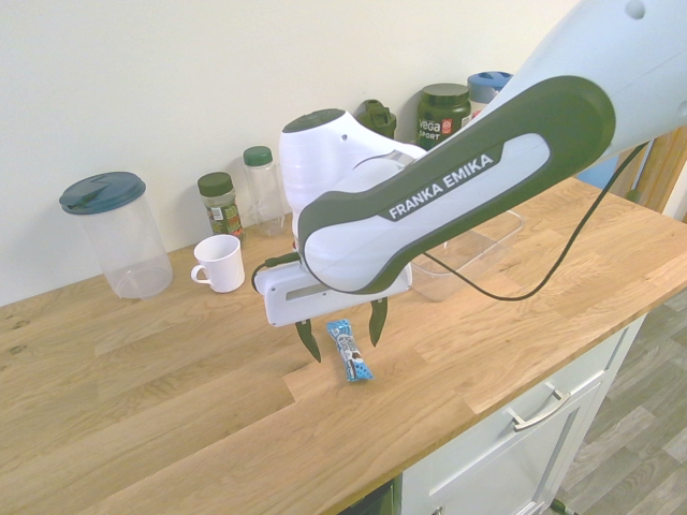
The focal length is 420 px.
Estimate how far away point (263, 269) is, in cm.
51.5
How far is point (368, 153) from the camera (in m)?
0.41
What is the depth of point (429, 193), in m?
0.29
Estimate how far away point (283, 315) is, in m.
0.54
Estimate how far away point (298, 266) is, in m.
0.52
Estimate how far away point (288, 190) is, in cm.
45.2
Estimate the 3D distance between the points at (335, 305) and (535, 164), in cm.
34.3
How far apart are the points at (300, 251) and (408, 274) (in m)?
0.15
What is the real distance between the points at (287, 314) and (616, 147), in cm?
39.6
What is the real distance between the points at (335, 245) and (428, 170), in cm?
9.6
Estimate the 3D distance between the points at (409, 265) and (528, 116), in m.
0.31
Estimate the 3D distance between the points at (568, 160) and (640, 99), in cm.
4.9
